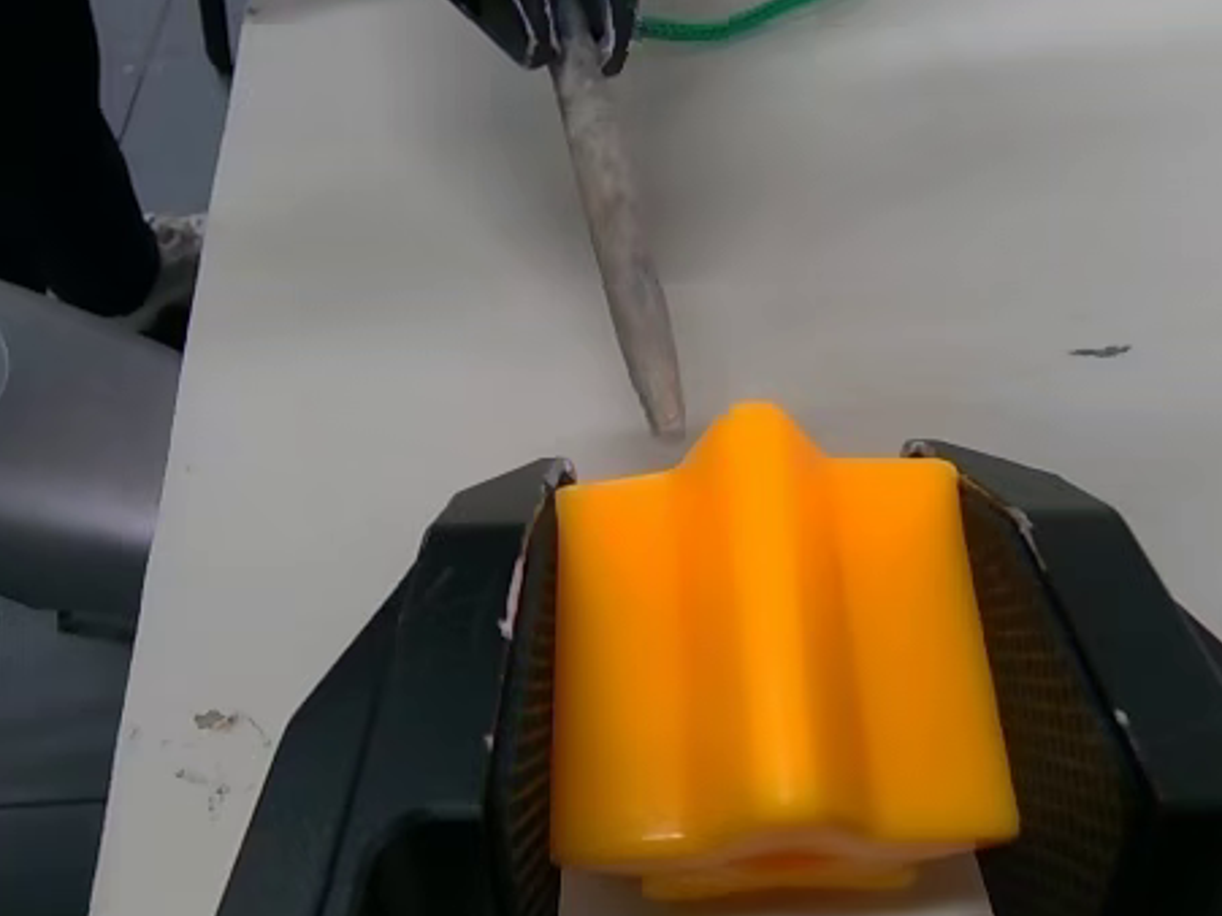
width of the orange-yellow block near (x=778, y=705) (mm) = 31
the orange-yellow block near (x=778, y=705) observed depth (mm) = 69
